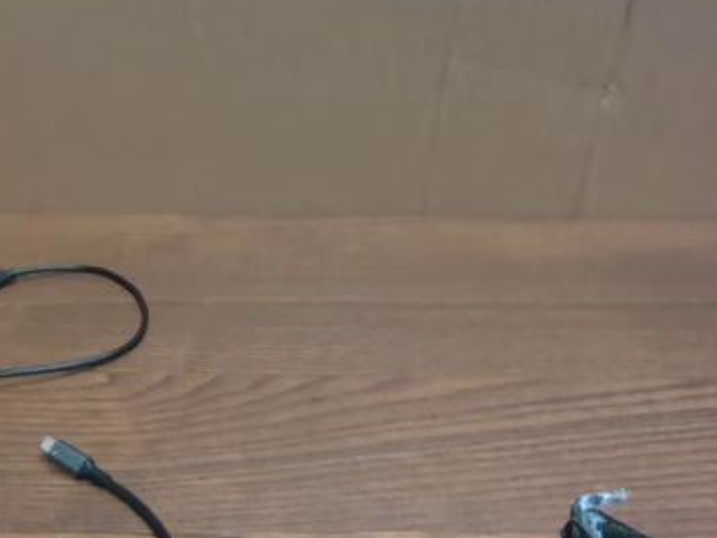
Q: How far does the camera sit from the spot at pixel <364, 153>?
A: 24.1 inches
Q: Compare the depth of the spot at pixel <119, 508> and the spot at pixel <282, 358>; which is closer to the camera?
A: The spot at pixel <119, 508>
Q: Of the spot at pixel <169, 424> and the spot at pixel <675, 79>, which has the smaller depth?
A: The spot at pixel <169, 424>
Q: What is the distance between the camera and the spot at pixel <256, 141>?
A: 23.3 inches
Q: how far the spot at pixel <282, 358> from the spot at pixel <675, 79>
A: 17.5 inches
